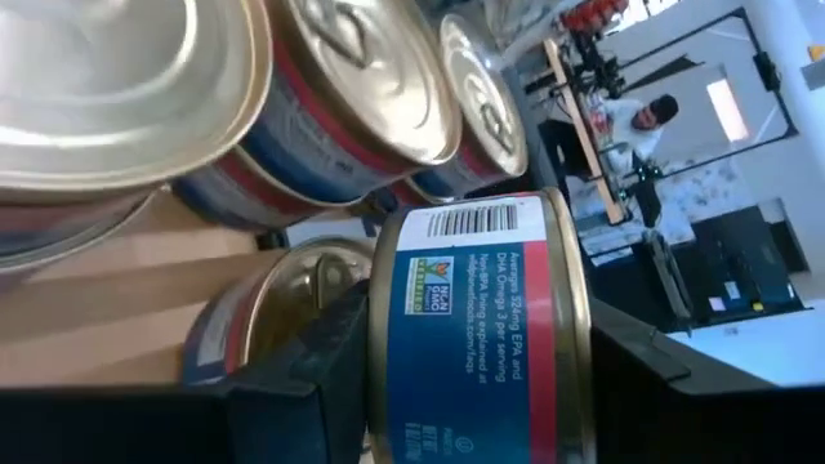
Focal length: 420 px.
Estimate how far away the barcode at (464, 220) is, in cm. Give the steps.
Actual size ≈ 2.0 cm
Opposite edges: (430, 224), (517, 216)
Apparent size = √((517 − 430)² + (224 − 216)²) = 87 px
Distance = focal length × actual size / apparent size = 420 × 2.0 / 87 = 9.7 cm
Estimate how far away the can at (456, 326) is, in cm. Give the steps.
Actual size ≈ 4.2 cm
Opposite edges: (371, 328), (590, 325)
Apparent size = √((590 − 371)² + (328 − 325)²) = 219 px
Distance = focal length × actual size / apparent size = 420 × 4.2 / 219 = 8.1 cm
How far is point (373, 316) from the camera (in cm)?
8.7
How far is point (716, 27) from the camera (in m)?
2.940
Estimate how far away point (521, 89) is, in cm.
288.0
